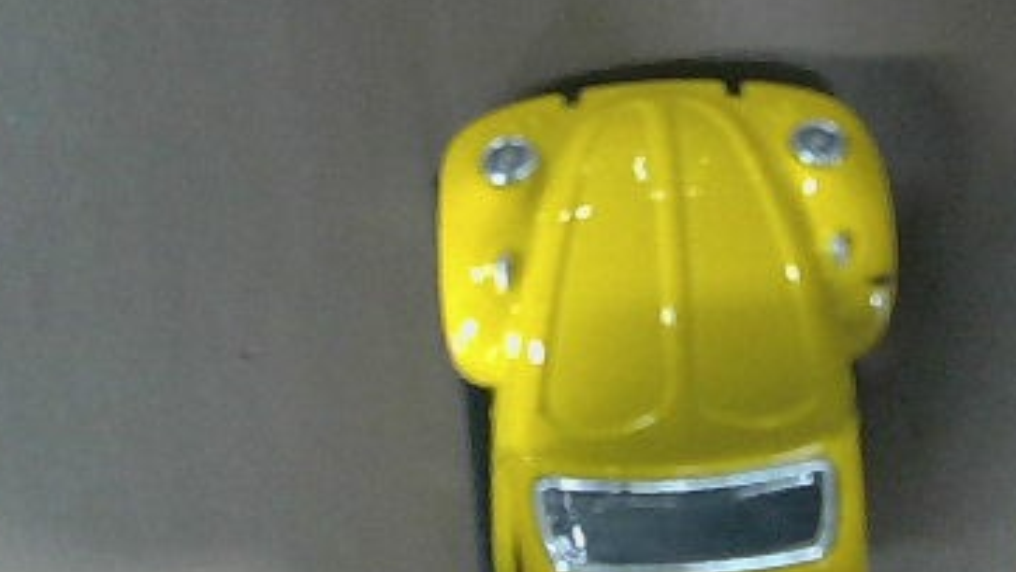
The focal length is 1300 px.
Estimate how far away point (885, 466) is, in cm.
16.5
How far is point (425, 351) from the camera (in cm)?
15.6
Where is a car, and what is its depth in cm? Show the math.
Position in the image: (666, 452)
Endpoints: (489, 472), (865, 472)
Size in the image = 865 - 489 = 376 px
True size ≈ 3.9 cm
Distance from the camera = focal length · true size / size in the image = 1300 · 3.9 / 376 = 13.5 cm
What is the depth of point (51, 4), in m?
0.140
